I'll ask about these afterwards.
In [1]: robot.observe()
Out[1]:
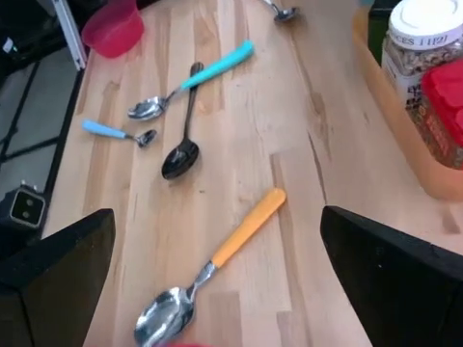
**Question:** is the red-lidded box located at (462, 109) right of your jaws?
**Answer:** yep

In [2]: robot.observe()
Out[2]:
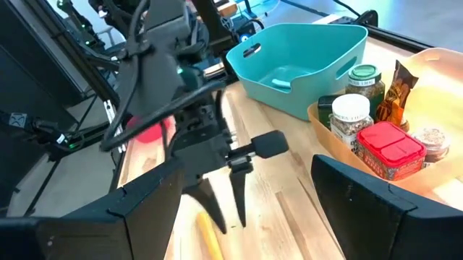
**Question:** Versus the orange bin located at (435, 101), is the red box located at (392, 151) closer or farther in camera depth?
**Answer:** closer

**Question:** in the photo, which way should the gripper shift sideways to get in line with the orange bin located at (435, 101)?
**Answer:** right

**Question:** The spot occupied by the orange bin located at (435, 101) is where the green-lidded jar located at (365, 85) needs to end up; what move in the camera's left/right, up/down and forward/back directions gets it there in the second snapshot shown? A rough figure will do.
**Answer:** 149 mm to the right, 17 mm down and 51 mm forward

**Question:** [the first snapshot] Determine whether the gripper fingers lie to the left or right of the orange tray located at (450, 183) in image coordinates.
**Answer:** left

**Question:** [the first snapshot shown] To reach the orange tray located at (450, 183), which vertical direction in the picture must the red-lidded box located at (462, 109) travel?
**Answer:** down

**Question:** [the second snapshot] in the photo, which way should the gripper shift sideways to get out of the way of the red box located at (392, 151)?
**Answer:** left

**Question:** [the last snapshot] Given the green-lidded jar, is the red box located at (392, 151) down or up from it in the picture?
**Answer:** down

